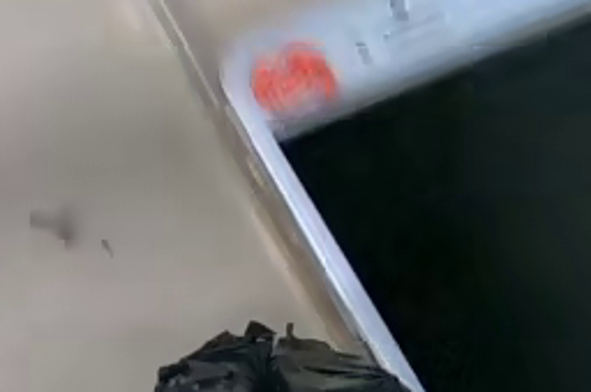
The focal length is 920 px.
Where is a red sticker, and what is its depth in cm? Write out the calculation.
Pixel: (294, 79)
Edge pixels: (253, 88), (329, 66)
Size in the image = sqrt((329 - 253)^2 + (88 - 66)^2) = 79 px
Real size: about 1.1 cm
Depth = focal length * real size / size in the image = 920 * 1.1 / 79 = 12.8 cm
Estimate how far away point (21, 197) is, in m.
0.131
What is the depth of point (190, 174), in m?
0.129
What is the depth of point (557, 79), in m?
0.125
